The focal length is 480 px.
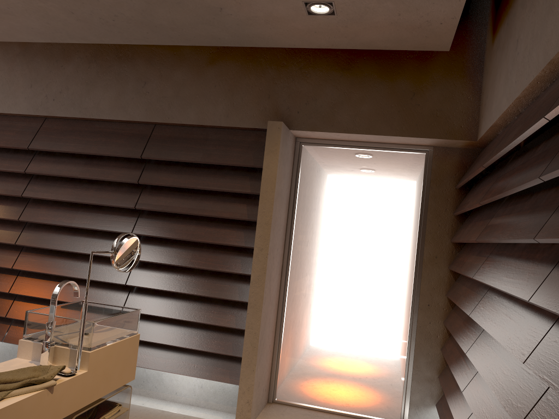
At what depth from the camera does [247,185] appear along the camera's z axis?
11.3 ft

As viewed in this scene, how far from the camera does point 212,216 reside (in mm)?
3452

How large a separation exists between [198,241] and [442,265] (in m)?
1.73

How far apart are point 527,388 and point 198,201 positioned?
8.17 ft

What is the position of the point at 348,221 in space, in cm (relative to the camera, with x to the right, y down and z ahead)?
(51, 9, 359)

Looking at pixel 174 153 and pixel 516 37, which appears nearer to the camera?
pixel 516 37

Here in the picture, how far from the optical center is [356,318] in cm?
353

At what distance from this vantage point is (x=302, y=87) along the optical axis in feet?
11.3

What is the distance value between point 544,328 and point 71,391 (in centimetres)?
175

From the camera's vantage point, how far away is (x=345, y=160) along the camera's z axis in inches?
143

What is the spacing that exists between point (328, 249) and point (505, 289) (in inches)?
74.6

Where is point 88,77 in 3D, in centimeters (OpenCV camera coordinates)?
(-151, -105, 382)

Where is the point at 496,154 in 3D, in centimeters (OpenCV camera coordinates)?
(97, -25, 216)

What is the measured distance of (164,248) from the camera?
3568mm

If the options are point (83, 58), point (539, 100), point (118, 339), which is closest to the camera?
point (539, 100)

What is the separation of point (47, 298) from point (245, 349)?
165cm

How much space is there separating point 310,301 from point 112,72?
2339 mm

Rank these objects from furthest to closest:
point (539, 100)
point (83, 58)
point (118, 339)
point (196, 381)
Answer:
1. point (83, 58)
2. point (196, 381)
3. point (118, 339)
4. point (539, 100)

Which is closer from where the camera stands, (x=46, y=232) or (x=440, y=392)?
(x=440, y=392)

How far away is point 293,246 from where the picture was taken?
367 cm

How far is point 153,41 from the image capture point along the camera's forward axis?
11.1 ft

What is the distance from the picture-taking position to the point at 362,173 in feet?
11.8

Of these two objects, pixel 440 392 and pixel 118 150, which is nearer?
pixel 440 392
